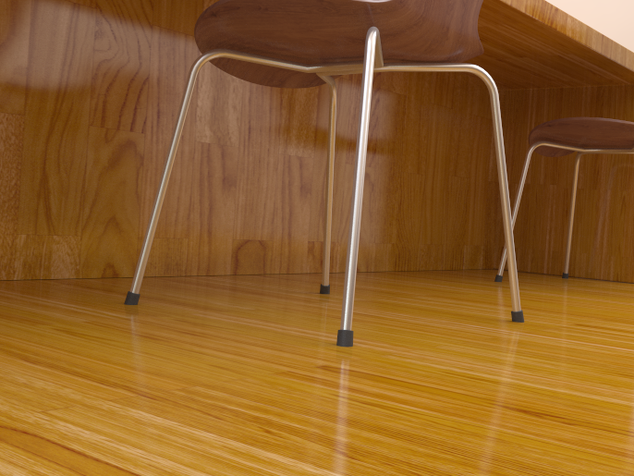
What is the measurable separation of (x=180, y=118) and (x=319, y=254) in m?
0.82

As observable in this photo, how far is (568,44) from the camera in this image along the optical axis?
1839mm

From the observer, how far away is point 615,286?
2.10 meters

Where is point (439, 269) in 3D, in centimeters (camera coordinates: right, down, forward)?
(34, 9, 228)

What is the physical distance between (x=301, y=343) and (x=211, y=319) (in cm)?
18

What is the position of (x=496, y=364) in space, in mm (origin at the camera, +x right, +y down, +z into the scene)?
(177, 124, 804)

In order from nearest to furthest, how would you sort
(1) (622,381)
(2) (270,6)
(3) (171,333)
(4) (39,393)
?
1. (4) (39,393)
2. (1) (622,381)
3. (3) (171,333)
4. (2) (270,6)

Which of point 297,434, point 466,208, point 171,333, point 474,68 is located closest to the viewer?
point 297,434

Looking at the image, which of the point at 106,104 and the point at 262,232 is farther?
the point at 262,232

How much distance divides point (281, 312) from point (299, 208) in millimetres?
721

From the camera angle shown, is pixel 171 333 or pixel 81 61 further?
pixel 81 61

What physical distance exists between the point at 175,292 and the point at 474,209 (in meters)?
1.34

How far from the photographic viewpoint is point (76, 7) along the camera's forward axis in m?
1.34

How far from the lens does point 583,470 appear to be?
18.4 inches

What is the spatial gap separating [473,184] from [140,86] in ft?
4.01

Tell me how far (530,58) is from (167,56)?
97 centimetres

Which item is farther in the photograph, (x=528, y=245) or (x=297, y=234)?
(x=528, y=245)

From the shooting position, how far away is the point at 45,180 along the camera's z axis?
1.33 meters

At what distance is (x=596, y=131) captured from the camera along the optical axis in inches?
73.6

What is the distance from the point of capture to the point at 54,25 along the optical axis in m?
1.32

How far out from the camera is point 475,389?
0.68 meters

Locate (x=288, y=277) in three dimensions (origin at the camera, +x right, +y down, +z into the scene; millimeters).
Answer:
(-58, 82, 1693)

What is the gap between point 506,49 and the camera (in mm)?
1934
